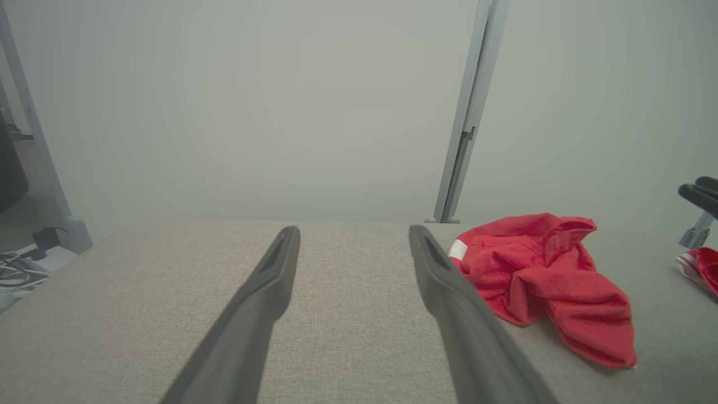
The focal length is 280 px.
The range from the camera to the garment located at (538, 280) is 0.250 metres.
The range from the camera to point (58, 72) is 0.528 metres.
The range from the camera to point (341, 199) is 0.739 metres.
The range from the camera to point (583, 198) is 0.835 metres.
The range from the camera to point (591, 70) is 0.668 metres.
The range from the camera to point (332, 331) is 0.248 metres.
